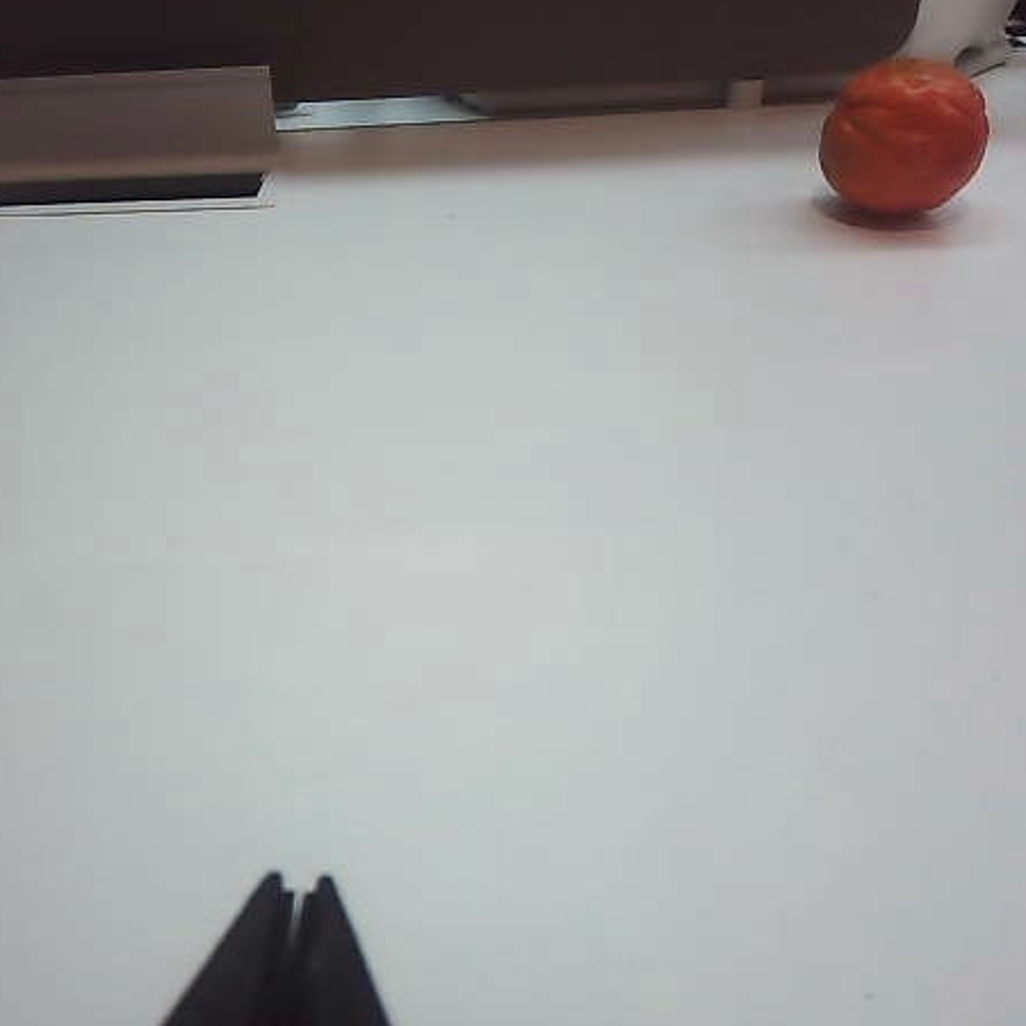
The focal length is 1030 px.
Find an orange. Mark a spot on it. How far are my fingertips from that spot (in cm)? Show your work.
Where the fingertips would meet: pixel (301, 918), depth: about 9.6 cm
Orange: pixel (904, 135), depth: about 50.5 cm
Ahead = object depth - fingertip depth = 50.5 - 9.6 = 40.9 cm
Right of the fingertips: about 25.4 cm
Down from the fingertips: about -22.1 cm
Distance = sqrt(ahead^2 + right^2 + down^2) = sqrt(40.9^2 + 25.4^2 + (-22.1)^2) = 53.0 cm
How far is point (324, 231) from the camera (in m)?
0.588
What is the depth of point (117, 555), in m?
0.350
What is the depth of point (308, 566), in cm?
33.9
